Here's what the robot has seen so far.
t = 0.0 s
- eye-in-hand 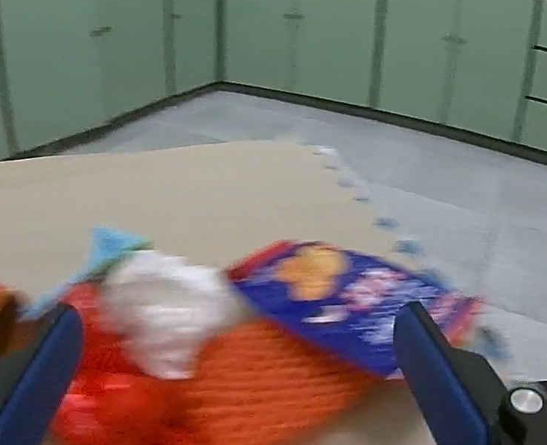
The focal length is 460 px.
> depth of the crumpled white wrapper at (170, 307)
~19.6 cm
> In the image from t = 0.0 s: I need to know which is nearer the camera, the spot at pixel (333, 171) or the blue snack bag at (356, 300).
the blue snack bag at (356, 300)
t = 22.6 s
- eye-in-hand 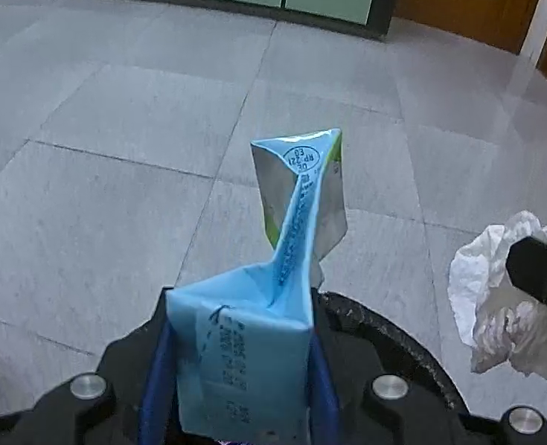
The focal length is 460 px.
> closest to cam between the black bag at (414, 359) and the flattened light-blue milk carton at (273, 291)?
the flattened light-blue milk carton
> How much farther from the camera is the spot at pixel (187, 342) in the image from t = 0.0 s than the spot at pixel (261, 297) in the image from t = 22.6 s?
8.6 cm
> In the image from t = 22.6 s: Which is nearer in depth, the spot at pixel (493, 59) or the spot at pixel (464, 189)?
the spot at pixel (464, 189)
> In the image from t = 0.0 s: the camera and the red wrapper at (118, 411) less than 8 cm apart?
no
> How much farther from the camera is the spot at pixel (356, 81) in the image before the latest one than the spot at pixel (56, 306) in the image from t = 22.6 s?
149.2 cm
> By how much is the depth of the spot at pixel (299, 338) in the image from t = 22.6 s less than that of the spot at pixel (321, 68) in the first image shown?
217.6 cm
